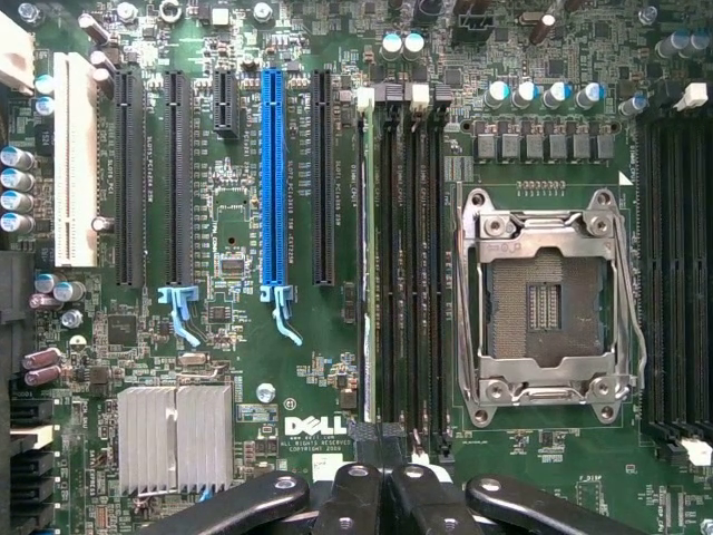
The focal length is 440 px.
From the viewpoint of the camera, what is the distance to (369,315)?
0.599 feet

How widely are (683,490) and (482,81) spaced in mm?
204

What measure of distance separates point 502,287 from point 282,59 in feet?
0.455

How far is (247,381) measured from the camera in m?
0.190

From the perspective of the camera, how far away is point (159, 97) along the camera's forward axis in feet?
0.626

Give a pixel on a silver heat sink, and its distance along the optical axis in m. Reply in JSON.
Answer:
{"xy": [174, 436], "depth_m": 0.181}

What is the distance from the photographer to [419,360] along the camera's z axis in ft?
0.619

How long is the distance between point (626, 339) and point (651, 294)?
0.022 meters

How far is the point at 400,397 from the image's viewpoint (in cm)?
18.8

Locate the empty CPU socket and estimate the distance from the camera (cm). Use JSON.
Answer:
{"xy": [552, 297], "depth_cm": 19.2}

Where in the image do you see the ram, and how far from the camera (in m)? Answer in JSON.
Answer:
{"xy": [364, 255], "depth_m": 0.184}

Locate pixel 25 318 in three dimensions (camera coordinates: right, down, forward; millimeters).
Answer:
(-136, 19, 178)

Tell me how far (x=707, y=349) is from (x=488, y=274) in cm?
10.6

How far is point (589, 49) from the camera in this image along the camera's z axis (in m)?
0.195

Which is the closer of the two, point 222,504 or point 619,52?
point 222,504

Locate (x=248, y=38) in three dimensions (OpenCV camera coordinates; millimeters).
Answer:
(-47, -103, 192)

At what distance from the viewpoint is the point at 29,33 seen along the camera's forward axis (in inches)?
7.37

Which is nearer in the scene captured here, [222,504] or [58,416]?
[222,504]

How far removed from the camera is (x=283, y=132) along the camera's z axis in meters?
0.186

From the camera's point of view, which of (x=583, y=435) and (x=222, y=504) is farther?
(x=583, y=435)
